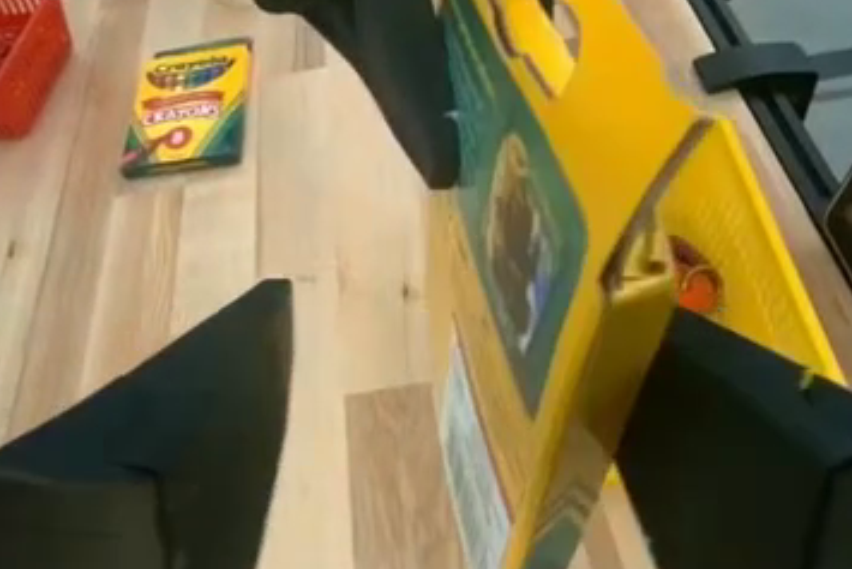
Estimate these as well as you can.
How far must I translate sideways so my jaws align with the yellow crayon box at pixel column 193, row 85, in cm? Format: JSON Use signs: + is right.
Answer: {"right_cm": -13.0}
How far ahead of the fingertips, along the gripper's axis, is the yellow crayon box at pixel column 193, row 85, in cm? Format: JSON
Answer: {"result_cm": 39.2}
